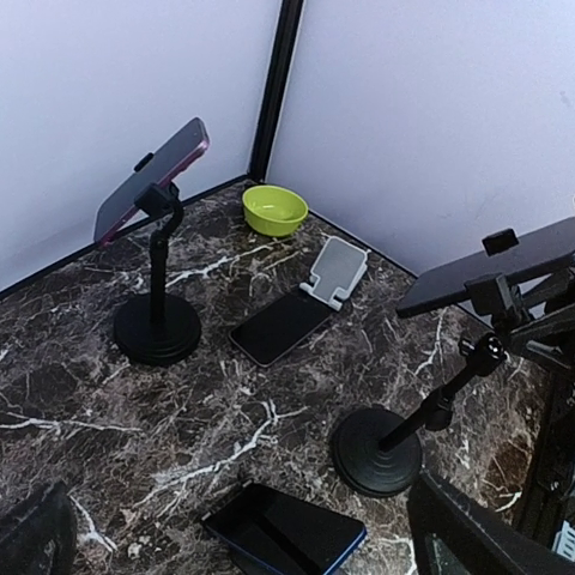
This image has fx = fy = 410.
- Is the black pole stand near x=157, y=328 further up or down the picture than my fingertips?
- In the picture, the black pole stand near x=157, y=328 appears further up.
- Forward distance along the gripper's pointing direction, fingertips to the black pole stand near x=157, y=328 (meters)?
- Something like 0.377 meters.
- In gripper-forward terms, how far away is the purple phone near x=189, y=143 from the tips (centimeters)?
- 30.3 centimeters.
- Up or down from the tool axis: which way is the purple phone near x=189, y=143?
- For pointing at the purple phone near x=189, y=143, the required vertical shift in the tool frame is up.
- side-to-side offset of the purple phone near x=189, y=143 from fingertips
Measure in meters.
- Probably 0.044 meters to the left.
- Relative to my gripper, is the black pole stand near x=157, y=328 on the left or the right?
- Left, as far as I can tell.
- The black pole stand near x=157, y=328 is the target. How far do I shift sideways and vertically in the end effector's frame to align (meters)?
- Go 0.101 meters to the left and 0.162 meters down.
